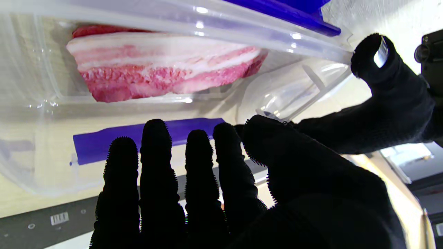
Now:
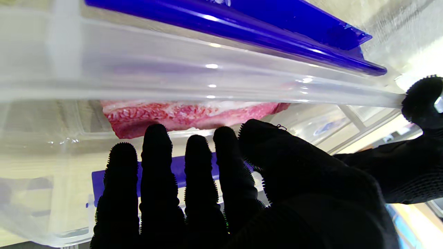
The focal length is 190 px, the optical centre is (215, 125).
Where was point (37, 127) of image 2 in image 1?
[13, 88]
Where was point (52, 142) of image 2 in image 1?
[30, 106]
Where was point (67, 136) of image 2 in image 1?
[44, 99]
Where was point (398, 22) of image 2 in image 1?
out of view
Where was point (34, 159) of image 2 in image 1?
[14, 124]
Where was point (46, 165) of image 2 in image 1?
[28, 130]
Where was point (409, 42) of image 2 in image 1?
[376, 7]
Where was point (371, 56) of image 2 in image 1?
[339, 20]
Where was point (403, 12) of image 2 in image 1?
out of view
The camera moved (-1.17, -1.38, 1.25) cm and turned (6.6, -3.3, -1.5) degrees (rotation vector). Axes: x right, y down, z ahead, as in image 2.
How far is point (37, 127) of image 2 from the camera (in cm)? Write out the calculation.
In image 1: (13, 88)
Lens distortion: small
Corrected for the turn = (13, 88) rotated by (-6.6, 3.3, 1.5) degrees = (39, 107)
Parallax in y = 107 - 127 = -20 px
Pixels from centre = 107 - 125 = -18 px
Depth = (focal length * move down - pixels from centre * move ahead) / parallax = (190 * (-1.38) - (-18) * 1.25) / (-20) = (-262.2 - (-22.5)) / (-20) = -239.7 / (-20) = 12.0 cm
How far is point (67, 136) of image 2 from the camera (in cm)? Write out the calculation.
In image 1: (44, 99)
Lens distortion: small
Corrected for the turn = (44, 99) rotated by (-6.6, 3.3, 1.5) degrees = (65, 118)
Parallax in y = 118 - 136 = -18 px
Pixels from centre = 118 - 125 = -7 px
Depth = (focal length * move down - pixels from centre * move ahead) / parallax = (190 * (-1.38) - (-7) * 1.25) / (-18) = (-262.2 - (-8.75)) / (-18) = -253.45 / (-18) = 14.1 cm
